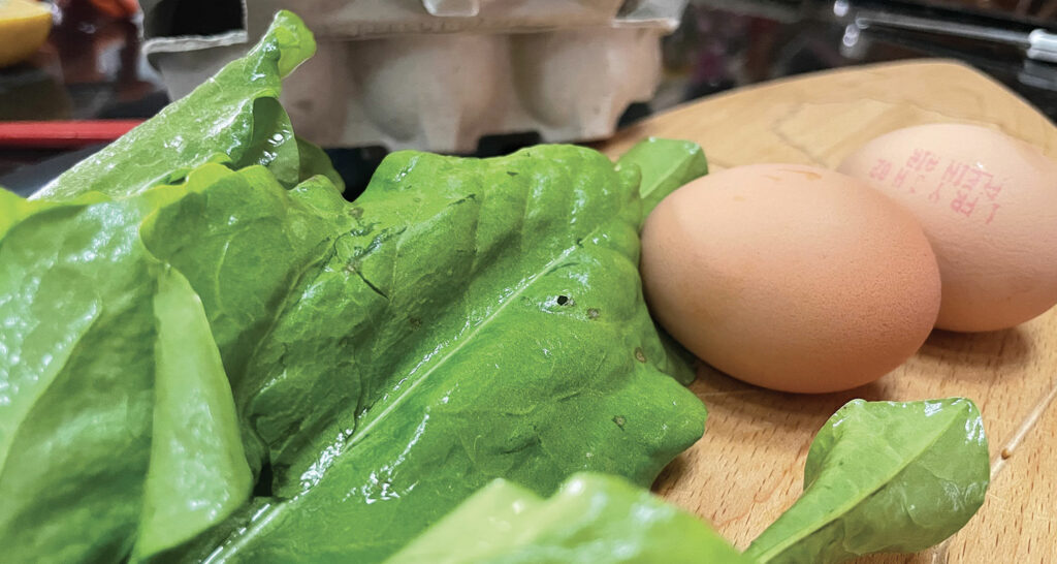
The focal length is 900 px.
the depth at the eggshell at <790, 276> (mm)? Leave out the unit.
163
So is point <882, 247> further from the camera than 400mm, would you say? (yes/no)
no
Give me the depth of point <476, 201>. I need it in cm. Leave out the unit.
15.0
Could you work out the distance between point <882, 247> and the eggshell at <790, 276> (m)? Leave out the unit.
0.019
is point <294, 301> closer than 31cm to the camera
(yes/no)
yes
